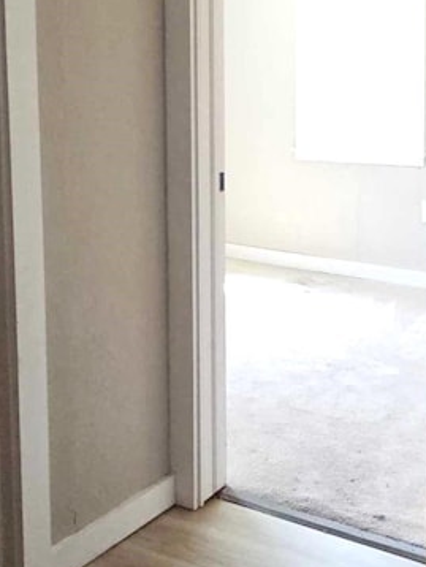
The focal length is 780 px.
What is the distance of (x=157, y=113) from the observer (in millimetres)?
2322

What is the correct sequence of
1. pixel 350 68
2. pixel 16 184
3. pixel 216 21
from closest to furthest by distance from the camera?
1. pixel 16 184
2. pixel 216 21
3. pixel 350 68

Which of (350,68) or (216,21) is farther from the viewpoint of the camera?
(350,68)

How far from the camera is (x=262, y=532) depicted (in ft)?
7.97

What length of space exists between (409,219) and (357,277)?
1.78 ft

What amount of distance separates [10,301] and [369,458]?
144 centimetres

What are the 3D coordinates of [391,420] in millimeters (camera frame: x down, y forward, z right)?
(532, 3095, 707)

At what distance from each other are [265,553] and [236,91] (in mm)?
3891

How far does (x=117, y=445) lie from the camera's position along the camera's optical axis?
2390 mm

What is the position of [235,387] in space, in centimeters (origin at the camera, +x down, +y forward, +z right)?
(44, 350, 11)

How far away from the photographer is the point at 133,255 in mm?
2339

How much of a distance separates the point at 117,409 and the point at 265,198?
3450 mm

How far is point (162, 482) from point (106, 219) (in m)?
0.87

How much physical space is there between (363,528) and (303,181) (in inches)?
130

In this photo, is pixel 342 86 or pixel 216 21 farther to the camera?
pixel 342 86

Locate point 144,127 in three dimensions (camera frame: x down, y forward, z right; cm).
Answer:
(-46, 229, -20)

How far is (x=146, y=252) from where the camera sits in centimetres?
238

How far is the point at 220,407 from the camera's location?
2591mm

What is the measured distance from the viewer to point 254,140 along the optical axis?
557cm

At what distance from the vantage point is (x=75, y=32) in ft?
6.65

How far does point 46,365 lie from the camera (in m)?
2.13

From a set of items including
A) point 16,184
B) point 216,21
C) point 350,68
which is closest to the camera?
point 16,184

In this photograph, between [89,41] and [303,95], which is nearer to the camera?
[89,41]
